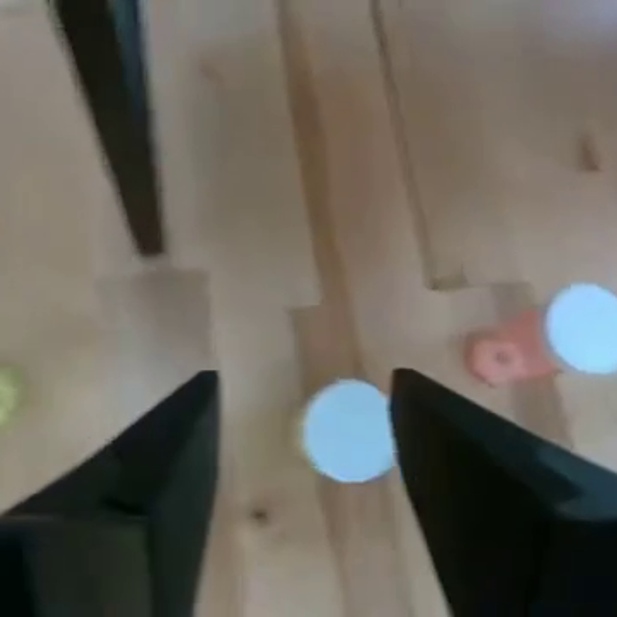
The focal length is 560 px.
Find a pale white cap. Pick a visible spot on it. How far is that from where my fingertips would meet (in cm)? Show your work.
Where the fingertips would meet: pixel (320, 399), depth ~ 10.9 cm
Pale white cap: pixel (590, 323), depth ~ 15.6 cm
Forward = object depth - fingertip depth = 15.6 - 10.9 = 4.7 cm
Right of the fingertips ~ 8.1 cm
Down from the fingertips ~ -1.3 cm
Total distance = sqrt(forward**2 + right**2 + down**2) = sqrt(4.7**2 + 8.1**2 + (-1.3)**2) = 9.5 cm
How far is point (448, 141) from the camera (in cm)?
23.5
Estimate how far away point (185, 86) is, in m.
0.232
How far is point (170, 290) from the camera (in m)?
0.213
